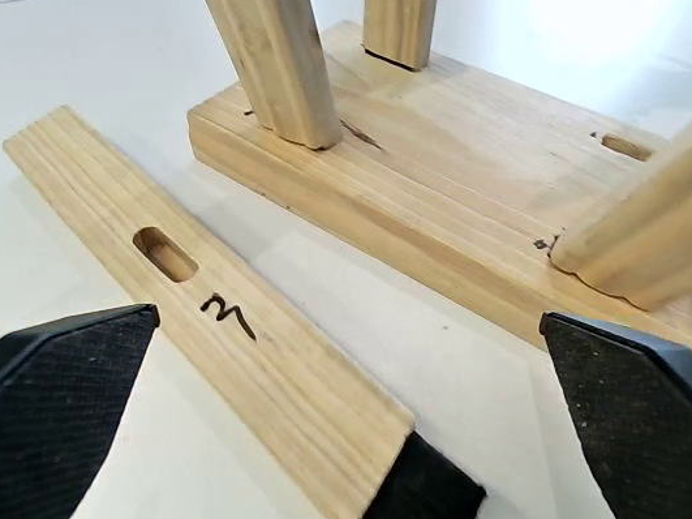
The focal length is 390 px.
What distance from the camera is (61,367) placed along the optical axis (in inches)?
2.70

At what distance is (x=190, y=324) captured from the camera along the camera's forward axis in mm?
131

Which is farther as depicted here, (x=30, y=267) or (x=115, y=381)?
(x=30, y=267)

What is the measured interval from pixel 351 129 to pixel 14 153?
0.15m

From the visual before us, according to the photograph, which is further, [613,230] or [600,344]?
[613,230]

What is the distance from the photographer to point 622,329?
0.07 m

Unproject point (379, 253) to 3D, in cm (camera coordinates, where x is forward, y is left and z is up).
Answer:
(17.5, -1.5, 0.2)

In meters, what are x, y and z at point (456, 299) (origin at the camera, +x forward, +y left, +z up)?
(0.164, -0.047, -0.017)

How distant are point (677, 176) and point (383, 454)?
0.352 feet

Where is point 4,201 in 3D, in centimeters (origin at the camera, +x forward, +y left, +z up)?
(19.0, 15.7, 2.6)

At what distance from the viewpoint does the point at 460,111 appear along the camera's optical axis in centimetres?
20.7

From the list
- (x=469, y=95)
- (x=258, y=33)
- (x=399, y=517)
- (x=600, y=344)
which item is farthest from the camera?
(x=469, y=95)

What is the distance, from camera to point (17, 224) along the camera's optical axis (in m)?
0.18

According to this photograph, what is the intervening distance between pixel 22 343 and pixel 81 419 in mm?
17

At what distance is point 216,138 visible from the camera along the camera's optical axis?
195 millimetres

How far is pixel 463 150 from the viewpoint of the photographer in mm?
186

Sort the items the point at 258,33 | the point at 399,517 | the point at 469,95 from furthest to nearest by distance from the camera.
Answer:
the point at 469,95 → the point at 258,33 → the point at 399,517

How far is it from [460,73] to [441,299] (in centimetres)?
14.1

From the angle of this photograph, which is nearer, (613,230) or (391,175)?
(613,230)

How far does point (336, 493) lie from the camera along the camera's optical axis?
4.00 inches

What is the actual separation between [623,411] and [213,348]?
10.8 centimetres

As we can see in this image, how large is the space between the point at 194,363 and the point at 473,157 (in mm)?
145

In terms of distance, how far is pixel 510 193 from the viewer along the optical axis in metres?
0.17
